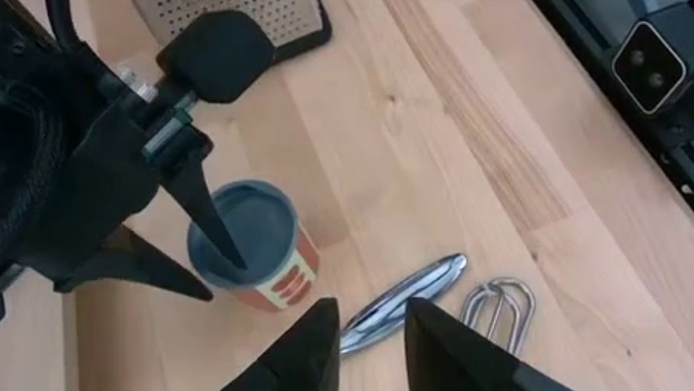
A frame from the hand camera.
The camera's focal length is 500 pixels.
Measured in 3D, the distance from pixel (14, 351) to pixel (59, 337) is 3 centimeters.
In this image, the depth of pixel (319, 360) is roughly 7 centimeters.
In the real scene, pixel (568, 365) and pixel (319, 360) are separated by 24 centimeters, point to point.
Along the camera's viewing axis, pixel (653, 390) is 26 centimeters out.
Along the camera's viewing axis, pixel (14, 351) is 27 centimeters out.
Pixel (33, 51) appears at a camera distance of 17 centimeters.
Pixel (680, 65) lies at roughly 28 centimeters from the camera.
